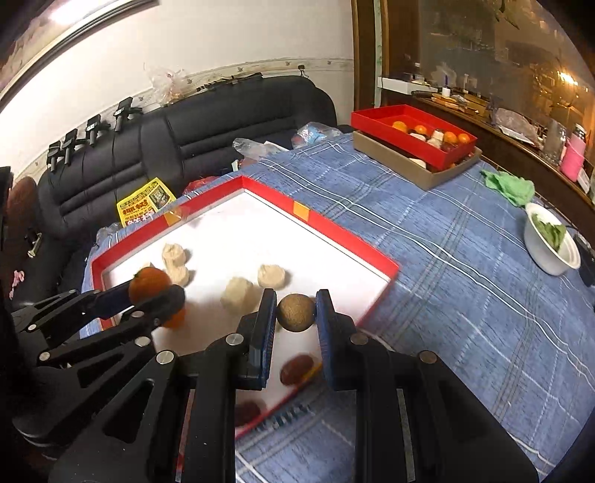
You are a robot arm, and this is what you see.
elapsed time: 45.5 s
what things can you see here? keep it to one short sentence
there's a red-rimmed white tray with small food items, a red box, a white bowl, a green cloth, a yellow packet and black gripper jaws.
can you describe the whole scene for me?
a black gripper is reaching over a table covered in a blue patterned cloth, with a brown ball-shaped item at its jaws. below it is a white tray with a red rim holding a few small food items, and farther back are a red box and a white bowl with something green in it. a black padded seat runs behind the table, and there's a cluttered counter by the window.
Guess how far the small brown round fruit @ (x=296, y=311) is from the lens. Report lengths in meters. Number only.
0.110
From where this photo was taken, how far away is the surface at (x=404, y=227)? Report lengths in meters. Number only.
0.280
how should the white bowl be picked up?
grip it gently by the rim and keep it level so the green stuff inside doesn't fall out.
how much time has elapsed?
45.5 seconds
